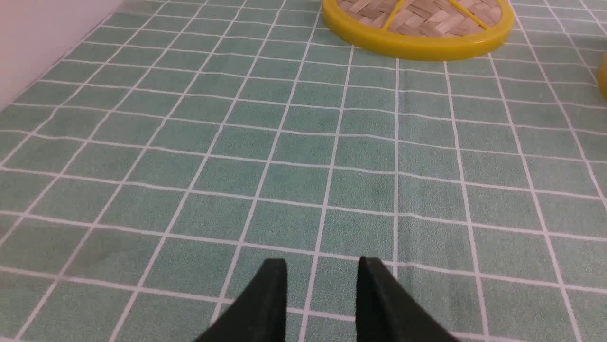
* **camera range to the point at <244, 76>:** 42.1 centimeters
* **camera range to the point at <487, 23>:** 46.5 centimeters
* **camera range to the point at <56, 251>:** 26.6 centimeters
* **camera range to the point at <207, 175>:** 31.8 centimeters
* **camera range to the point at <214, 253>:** 26.7 centimeters
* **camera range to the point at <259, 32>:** 49.5 centimeters
